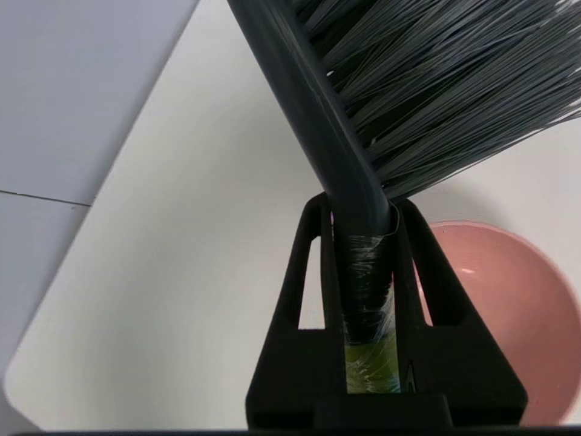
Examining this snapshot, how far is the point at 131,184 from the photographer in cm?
40.0

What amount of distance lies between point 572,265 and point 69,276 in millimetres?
457

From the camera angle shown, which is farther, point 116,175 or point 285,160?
point 116,175

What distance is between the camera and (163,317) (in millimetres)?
374

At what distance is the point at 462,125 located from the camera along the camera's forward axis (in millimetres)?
101

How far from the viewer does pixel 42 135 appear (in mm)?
333

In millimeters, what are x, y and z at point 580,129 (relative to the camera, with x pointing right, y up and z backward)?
(239, 73, -296)

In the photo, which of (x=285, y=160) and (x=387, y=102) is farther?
(x=285, y=160)

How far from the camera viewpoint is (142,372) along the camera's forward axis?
0.373 m

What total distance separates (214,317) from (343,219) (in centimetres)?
28.5

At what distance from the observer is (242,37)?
388mm

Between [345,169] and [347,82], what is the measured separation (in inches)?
0.94

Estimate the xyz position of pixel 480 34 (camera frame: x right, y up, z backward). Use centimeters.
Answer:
(4.9, 4.7, -9.6)

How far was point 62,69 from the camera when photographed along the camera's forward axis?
1.040 ft

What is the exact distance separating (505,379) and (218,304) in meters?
0.321

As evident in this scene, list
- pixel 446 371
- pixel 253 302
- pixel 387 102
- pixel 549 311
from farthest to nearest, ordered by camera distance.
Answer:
pixel 253 302 > pixel 549 311 > pixel 387 102 > pixel 446 371

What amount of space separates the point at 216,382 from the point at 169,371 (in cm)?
4.7

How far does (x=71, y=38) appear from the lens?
0.310m

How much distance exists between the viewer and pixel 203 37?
0.399m

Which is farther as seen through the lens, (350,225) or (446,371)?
(350,225)

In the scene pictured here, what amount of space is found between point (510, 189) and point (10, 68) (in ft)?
1.243

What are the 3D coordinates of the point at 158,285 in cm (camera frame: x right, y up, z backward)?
(-12.2, -6.3, -37.9)

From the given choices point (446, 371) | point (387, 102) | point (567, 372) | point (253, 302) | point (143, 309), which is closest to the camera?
point (446, 371)
